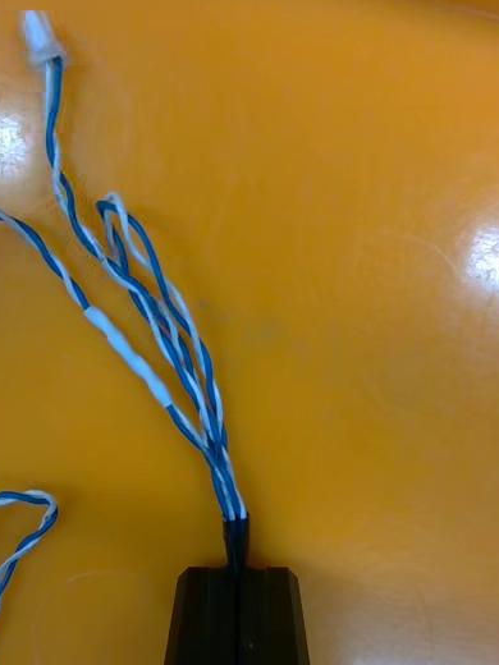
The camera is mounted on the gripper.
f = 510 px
Q1. Pixel [172, 431] is how far from the camera?
A1. 96 mm.

Q2. Guess how far pixel [166, 292] is from the lens.
A2. 93 mm.

Q3. depth from camera for pixel [333, 90]
A3. 89 mm.

Q4. Let me know the depth of pixel [427, 414].
A4. 98 mm.

Q5. How far away does pixel [326, 253] sit from the point where this was shot?
A5. 93 mm.

